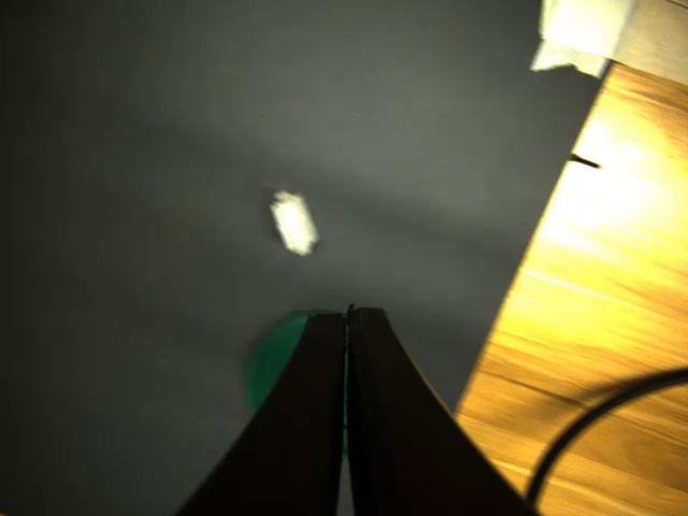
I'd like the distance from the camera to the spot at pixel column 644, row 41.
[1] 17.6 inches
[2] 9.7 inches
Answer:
[2]
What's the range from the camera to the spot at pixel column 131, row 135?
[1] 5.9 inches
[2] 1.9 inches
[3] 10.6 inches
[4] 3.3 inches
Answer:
[3]
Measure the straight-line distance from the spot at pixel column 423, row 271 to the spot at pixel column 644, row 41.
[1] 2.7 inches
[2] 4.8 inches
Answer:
[2]
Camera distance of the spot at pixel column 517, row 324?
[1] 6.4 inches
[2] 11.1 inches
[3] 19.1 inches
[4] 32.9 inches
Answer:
[2]
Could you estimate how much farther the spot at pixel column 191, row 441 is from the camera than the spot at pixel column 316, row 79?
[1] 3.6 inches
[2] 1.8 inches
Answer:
[2]
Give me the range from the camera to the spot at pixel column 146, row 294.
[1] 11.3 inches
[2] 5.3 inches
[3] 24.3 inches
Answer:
[1]
